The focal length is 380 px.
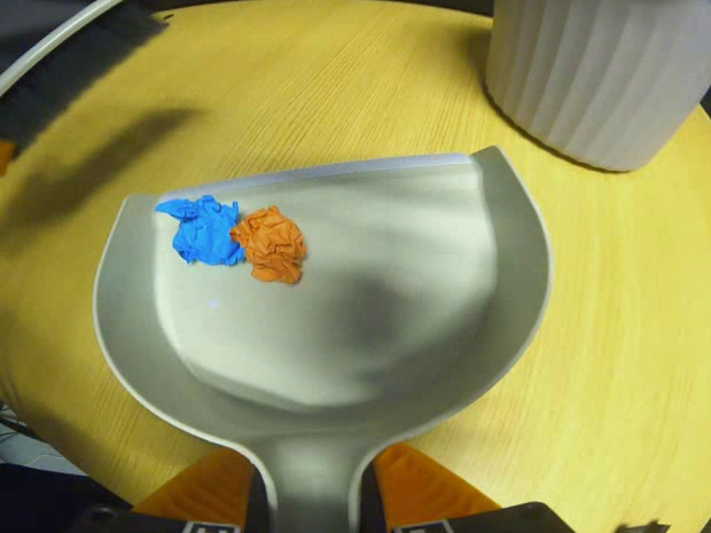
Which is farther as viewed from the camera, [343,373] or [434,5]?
[434,5]

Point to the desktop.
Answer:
(645, 332)

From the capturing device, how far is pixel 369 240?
6.61 inches

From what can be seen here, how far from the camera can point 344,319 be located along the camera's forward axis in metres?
0.155

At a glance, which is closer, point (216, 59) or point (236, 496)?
point (236, 496)

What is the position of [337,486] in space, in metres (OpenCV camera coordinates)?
(-0.003, 0.075, 0.092)

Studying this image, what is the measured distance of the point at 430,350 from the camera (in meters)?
0.146

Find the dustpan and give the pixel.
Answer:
(381, 310)

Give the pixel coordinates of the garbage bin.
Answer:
[593,46]

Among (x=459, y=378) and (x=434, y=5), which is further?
(x=434, y=5)

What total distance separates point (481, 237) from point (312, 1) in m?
0.439

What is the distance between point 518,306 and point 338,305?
0.075 meters

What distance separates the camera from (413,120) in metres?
0.224

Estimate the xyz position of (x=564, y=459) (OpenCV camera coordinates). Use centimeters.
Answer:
(9.9, 9.7, 12.5)

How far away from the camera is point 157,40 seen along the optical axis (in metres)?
0.343

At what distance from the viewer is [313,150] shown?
0.701ft

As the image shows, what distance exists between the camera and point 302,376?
145 millimetres

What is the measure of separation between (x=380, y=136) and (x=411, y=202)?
75 millimetres

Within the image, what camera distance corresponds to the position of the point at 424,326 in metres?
0.150

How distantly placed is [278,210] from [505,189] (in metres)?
0.107
